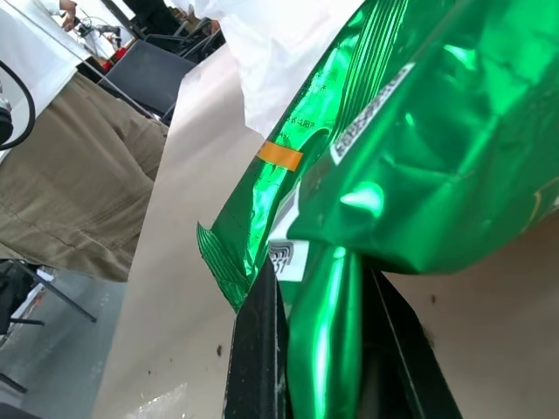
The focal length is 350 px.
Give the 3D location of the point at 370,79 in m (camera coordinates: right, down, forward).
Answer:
(0.029, -0.039, 0.103)

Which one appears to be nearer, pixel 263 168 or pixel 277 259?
pixel 277 259

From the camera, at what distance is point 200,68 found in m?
0.62

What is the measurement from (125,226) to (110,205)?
0.187 ft

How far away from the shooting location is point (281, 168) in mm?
117

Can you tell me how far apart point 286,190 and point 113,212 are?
0.71 metres

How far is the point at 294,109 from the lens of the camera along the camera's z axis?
0.415 feet

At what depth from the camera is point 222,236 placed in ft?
0.43

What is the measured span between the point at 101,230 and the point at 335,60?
734 millimetres

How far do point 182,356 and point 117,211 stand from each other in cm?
63.0

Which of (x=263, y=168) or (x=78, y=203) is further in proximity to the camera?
(x=78, y=203)

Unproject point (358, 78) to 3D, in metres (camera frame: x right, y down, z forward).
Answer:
(0.028, -0.043, 0.115)

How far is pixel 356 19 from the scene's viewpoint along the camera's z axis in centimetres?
11.0

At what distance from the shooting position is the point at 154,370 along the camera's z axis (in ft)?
0.60

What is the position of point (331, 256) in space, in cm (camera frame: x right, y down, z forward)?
(1.0, 0.9, 6.3)

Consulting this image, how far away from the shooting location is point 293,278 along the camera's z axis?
0.07 m

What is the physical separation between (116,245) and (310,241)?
0.79 meters

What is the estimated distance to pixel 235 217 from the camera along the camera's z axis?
0.433ft

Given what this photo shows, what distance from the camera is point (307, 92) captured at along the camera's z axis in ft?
0.40

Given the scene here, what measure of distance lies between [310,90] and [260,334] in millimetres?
91

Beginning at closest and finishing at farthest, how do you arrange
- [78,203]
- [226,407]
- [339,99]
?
[226,407], [339,99], [78,203]

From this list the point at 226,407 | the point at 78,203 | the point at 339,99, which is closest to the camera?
the point at 226,407
